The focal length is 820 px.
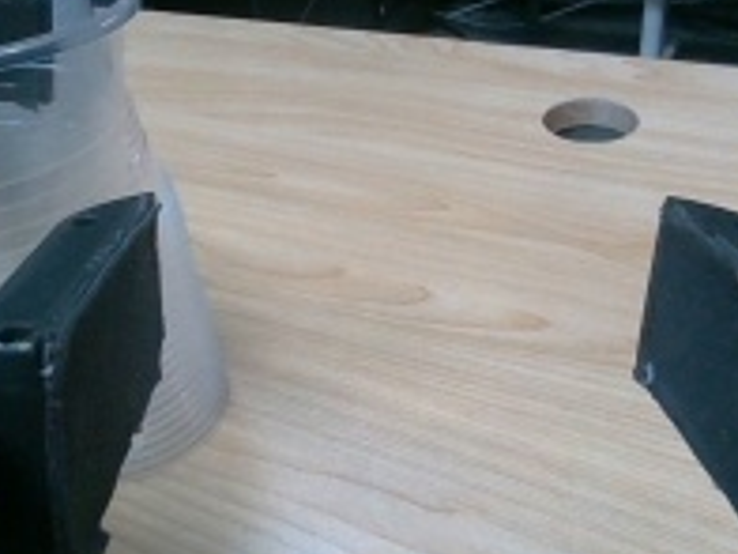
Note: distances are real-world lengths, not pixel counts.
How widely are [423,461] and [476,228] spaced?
13.5 cm

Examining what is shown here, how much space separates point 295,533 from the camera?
26.3 cm

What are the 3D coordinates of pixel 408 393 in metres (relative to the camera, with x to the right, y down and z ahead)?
(0.014, 0.042, 0.305)

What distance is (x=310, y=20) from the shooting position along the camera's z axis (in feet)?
5.507

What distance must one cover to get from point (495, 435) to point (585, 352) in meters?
0.053

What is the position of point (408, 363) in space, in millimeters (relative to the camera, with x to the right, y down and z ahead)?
(15, 33, 318)

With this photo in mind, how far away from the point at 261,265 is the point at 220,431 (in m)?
0.097

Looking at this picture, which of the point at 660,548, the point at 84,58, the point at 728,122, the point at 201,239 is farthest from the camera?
the point at 728,122

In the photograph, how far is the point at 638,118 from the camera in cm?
44.5

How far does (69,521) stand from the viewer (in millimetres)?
75

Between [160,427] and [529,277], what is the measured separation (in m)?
0.165

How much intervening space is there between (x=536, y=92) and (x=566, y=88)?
1.8cm

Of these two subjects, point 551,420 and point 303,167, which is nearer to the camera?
point 551,420

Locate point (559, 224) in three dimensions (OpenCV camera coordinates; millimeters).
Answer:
(86, -24, 378)

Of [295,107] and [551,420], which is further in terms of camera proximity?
[295,107]

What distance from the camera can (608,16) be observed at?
1.990 metres

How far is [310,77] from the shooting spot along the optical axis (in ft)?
1.728

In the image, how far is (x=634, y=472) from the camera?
0.271 metres

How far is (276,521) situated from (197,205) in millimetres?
200

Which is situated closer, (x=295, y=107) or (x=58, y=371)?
(x=58, y=371)

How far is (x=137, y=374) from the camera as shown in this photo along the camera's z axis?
0.096m

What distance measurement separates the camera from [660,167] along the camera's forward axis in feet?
1.333

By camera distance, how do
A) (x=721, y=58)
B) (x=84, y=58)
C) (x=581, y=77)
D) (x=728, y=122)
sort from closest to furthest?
(x=84, y=58)
(x=728, y=122)
(x=581, y=77)
(x=721, y=58)
